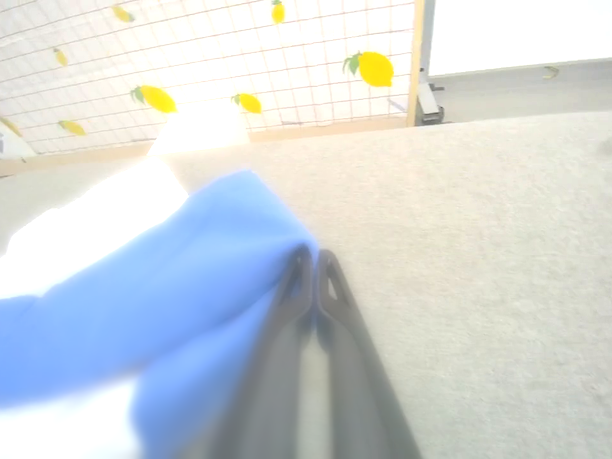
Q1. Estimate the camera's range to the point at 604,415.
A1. 16cm

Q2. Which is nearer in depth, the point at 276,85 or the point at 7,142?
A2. The point at 276,85

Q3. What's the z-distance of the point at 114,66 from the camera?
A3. 80cm

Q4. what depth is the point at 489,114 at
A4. 91cm

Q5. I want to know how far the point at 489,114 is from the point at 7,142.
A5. 159cm

